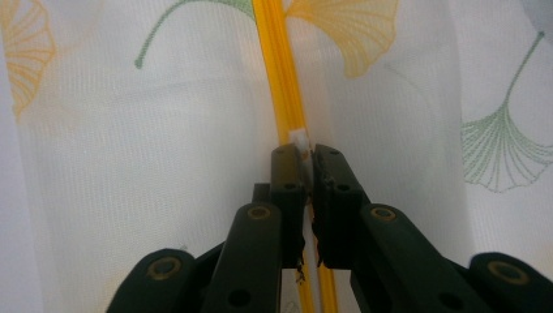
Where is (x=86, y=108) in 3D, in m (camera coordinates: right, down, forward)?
(-0.071, -0.018, 0.105)

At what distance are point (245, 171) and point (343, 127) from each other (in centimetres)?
4.8

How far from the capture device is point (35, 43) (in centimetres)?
10.4

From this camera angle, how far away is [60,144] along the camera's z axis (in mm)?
104

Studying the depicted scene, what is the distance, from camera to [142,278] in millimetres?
57

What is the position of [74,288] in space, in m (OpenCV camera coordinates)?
(-0.075, 0.049, 0.105)

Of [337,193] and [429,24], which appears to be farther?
[429,24]

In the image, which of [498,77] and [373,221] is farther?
[498,77]

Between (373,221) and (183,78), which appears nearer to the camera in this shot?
(373,221)

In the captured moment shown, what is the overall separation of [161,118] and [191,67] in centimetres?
2.3

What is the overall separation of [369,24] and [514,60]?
71 millimetres

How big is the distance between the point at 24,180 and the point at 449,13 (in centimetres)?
18.5

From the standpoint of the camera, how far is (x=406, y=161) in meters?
0.120

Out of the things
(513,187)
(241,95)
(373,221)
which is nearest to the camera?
(373,221)

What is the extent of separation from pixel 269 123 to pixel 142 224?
0.204 ft

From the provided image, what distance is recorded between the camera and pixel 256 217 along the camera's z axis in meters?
0.070

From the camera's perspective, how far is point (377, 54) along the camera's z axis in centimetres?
12.0

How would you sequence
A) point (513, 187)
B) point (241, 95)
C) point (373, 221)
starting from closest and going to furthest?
point (373, 221) → point (241, 95) → point (513, 187)

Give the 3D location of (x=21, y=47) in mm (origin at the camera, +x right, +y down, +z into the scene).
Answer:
(-93, -40, 103)

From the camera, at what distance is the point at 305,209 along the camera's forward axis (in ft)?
0.312

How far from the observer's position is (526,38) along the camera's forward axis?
12.9 centimetres

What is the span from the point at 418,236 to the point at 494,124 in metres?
0.097

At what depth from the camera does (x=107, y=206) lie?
4.16 inches
